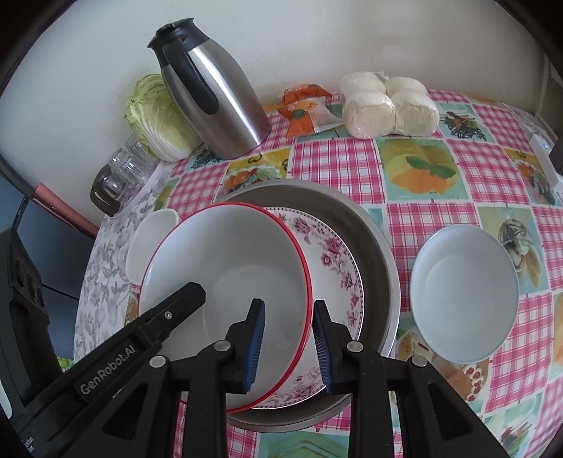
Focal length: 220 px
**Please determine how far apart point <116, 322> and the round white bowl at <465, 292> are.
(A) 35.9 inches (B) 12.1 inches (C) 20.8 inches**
(C) 20.8 inches

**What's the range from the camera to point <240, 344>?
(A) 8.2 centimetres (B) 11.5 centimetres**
(A) 8.2 centimetres

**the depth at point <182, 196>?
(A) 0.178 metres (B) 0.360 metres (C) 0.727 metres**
(B) 0.360 metres

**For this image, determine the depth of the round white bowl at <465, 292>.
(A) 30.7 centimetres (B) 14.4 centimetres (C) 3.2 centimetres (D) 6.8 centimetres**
(B) 14.4 centimetres

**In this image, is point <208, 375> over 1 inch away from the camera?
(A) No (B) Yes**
(B) Yes

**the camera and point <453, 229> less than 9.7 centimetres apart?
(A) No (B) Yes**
(A) No

